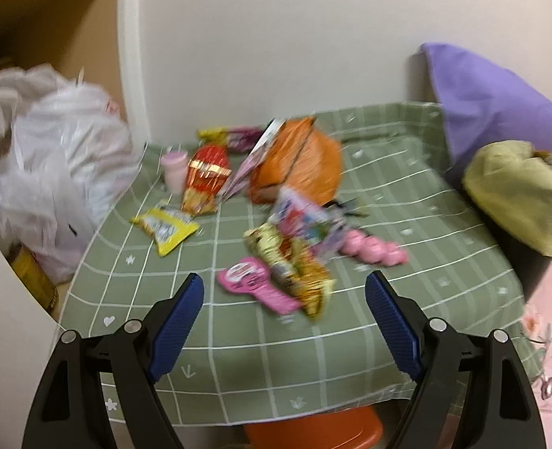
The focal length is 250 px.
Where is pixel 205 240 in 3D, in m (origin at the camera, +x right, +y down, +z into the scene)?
(-0.093, 0.021, 0.315)

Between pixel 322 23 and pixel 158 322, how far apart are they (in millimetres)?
509

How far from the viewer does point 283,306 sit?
21.4 cm

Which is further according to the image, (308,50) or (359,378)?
(308,50)

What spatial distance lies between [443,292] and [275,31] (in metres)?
0.49

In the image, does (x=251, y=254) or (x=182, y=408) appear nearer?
(x=182, y=408)

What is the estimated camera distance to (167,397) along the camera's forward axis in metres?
0.18

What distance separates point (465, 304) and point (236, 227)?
0.31 metres

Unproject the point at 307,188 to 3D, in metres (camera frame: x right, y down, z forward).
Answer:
(0.045, -0.052, 0.348)

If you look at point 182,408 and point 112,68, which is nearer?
point 182,408

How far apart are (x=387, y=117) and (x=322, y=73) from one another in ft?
0.51

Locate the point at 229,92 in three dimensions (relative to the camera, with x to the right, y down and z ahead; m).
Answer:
(-0.091, -0.253, 0.418)

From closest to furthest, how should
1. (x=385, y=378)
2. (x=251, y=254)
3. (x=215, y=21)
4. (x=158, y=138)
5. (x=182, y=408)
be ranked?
(x=182, y=408), (x=385, y=378), (x=251, y=254), (x=215, y=21), (x=158, y=138)

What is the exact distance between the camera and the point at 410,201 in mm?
380

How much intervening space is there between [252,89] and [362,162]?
25.1 centimetres

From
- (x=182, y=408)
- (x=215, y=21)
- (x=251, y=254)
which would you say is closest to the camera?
(x=182, y=408)

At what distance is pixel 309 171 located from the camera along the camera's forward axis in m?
0.35

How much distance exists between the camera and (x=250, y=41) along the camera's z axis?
361mm

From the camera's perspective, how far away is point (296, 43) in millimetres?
369

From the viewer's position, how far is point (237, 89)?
0.42 meters

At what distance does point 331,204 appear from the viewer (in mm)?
318

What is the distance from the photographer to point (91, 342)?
64 millimetres

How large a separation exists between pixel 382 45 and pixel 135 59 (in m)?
0.49
